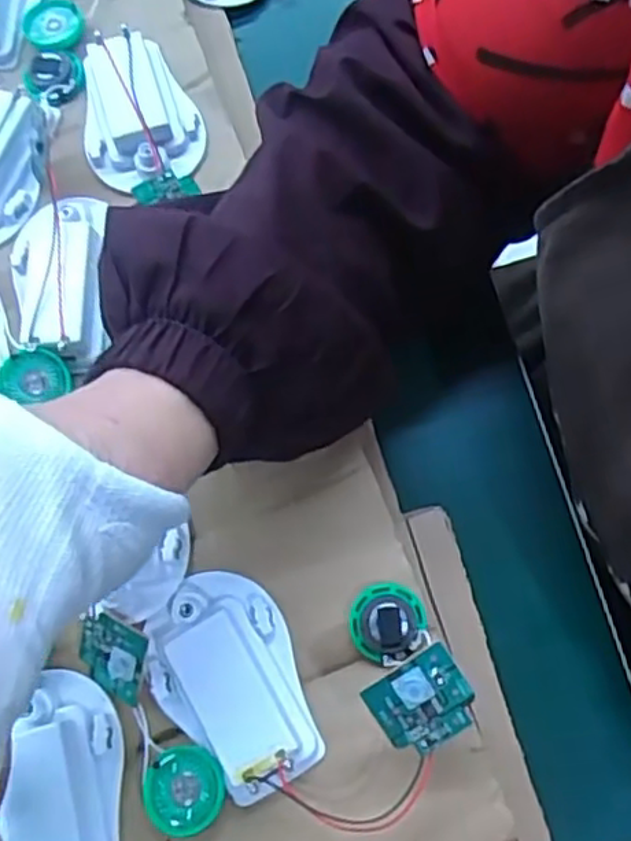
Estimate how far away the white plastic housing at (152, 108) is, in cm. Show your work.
Endpoints: (124, 25), (124, 193)
Real size ~ 7.7 cm
Size in the image = 193 - 25 = 168 px
Focal length ~ 800 px
Depth = focal length * real size / size in the image = 800 * 7.7 / 168 = 36.7 cm
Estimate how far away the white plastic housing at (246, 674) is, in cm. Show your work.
Endpoints: (184, 579), (305, 772)
Real size ~ 8.2 cm
Size in the image = sqrt((305 - 184)**2 + (772 - 579)**2) = 228 px
Depth = focal length * real size / size in the image = 800 * 8.2 / 228 = 28.8 cm
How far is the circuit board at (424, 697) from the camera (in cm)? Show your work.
Endpoints: (382, 730), (464, 675)
Real size ~ 3.2 cm
Size in the image = sqrt((464 - 382)**2 + (730 - 675)**2) = 99 px
Depth = focal length * real size / size in the image = 800 * 3.2 / 99 = 25.9 cm
